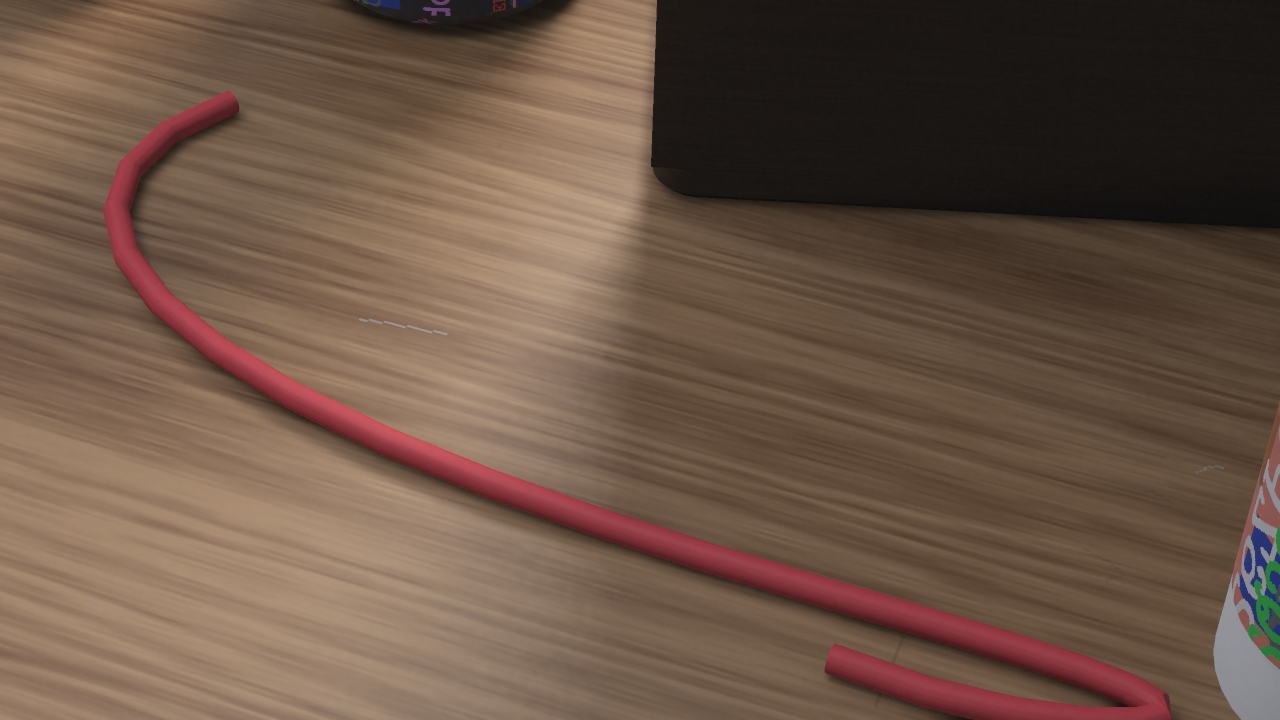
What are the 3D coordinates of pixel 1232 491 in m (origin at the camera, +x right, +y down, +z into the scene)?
(0.097, 0.022, 0.386)

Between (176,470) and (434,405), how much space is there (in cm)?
4.4

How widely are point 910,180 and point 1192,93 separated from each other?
0.173ft

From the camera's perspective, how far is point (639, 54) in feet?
1.570

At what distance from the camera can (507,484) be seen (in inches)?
14.80

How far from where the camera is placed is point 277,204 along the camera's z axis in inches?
17.22

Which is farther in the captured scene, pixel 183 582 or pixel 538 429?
pixel 538 429

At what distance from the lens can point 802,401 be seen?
15.75 inches

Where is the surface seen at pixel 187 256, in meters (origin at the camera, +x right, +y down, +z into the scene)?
(-0.081, -0.019, 0.425)

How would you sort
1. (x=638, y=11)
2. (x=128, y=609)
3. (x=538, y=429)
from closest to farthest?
(x=128, y=609)
(x=538, y=429)
(x=638, y=11)

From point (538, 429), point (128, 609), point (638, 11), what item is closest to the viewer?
point (128, 609)

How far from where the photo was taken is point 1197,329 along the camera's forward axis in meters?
0.418

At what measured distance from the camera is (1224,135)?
42.2cm

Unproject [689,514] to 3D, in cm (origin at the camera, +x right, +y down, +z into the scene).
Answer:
(0.8, 2.5, 37.9)

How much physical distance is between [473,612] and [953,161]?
131mm

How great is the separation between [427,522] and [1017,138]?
0.131 metres

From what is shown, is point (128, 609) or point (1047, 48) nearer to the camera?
point (128, 609)

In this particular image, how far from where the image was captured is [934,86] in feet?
1.370

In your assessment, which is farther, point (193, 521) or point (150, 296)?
point (150, 296)

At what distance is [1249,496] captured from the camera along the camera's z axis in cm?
38.6

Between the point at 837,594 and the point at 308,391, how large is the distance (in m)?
0.095

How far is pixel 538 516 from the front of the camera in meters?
0.376

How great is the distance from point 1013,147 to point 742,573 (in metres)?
0.108
